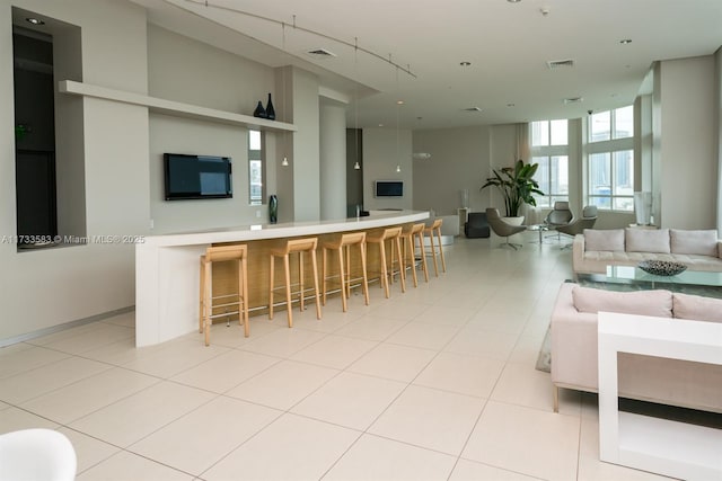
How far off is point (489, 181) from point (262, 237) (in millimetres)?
11412

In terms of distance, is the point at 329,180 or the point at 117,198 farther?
the point at 329,180

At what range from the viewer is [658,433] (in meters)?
2.37

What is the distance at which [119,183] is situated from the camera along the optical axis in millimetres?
4977

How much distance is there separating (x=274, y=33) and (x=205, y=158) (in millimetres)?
1900

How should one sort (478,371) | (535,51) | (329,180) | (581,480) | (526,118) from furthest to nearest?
(526,118), (329,180), (535,51), (478,371), (581,480)

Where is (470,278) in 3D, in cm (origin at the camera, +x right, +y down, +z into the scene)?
(171, 60, 714)

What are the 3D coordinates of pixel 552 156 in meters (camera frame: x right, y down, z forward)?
(6.01, -2.66, 14.42)

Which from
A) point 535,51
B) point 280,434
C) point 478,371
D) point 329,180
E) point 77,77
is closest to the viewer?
point 280,434

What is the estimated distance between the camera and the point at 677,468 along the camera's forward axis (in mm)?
2143

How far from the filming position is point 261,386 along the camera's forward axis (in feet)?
10.5

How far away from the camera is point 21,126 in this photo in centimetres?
515

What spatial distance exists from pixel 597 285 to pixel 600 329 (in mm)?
4055

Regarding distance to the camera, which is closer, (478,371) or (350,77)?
(478,371)

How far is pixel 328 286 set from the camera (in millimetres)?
5938

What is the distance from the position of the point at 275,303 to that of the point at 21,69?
4146 millimetres

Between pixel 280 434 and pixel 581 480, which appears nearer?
pixel 581 480

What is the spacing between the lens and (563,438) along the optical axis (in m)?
2.49

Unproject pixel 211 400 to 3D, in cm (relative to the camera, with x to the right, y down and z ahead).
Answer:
(-98, 105, 299)

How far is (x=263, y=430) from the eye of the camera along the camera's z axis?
8.53 ft

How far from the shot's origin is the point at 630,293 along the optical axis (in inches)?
109

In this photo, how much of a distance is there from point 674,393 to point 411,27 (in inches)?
189

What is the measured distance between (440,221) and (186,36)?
15.2 feet
